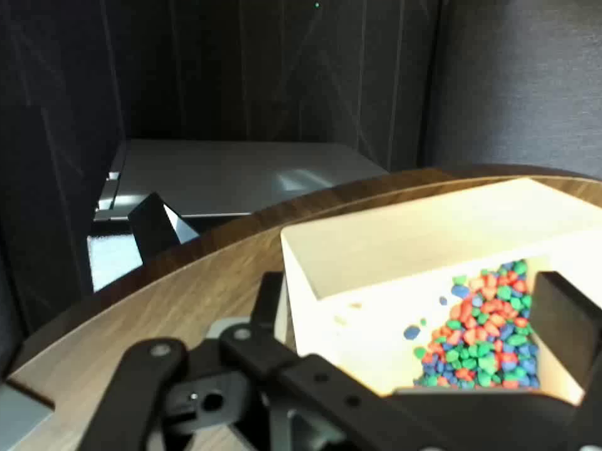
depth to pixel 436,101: 50.6 in
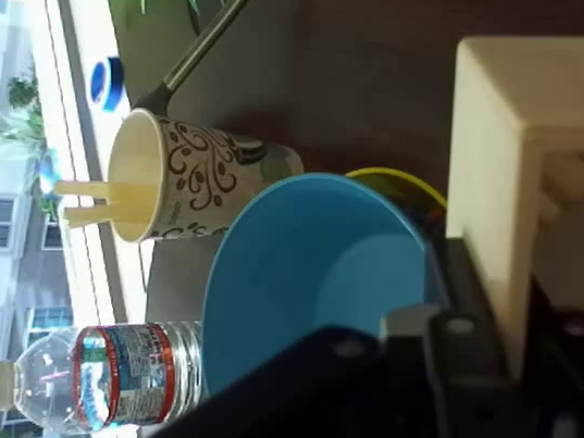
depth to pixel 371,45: 21.2 in
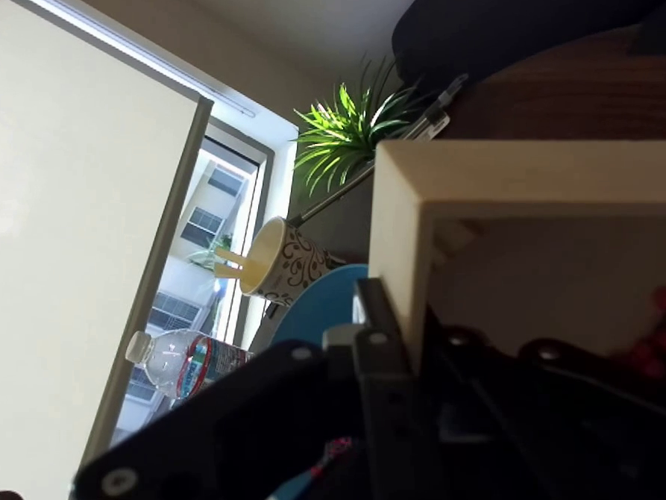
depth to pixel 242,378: 4.3 in
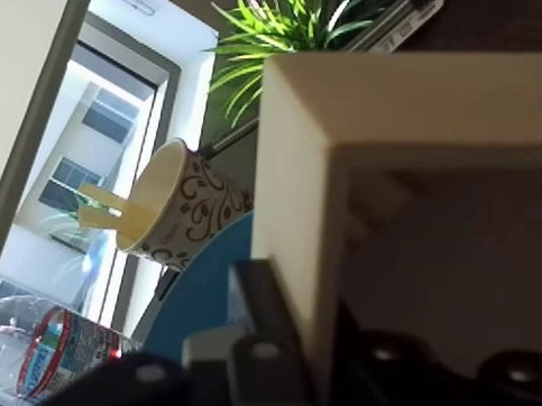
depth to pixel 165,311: 19.2 in
